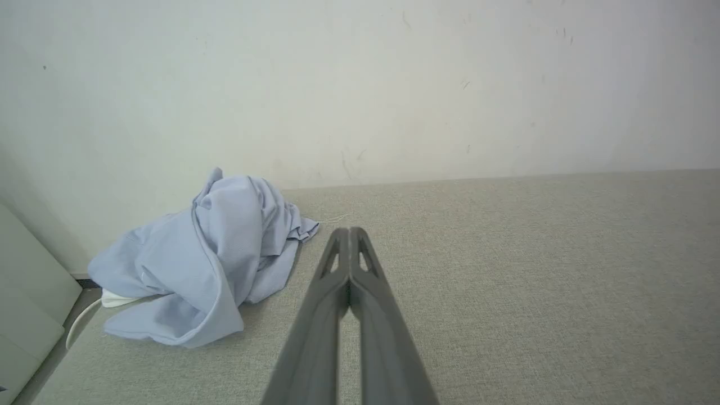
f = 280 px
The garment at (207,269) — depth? Approximately 22 centimeters.
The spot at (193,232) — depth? Approximately 25 centimeters.
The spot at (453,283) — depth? Approximately 27 centimeters.
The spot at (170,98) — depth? Approximately 50 centimeters.
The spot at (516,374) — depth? Approximately 20 centimeters.
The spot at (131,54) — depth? Approximately 46 centimeters.
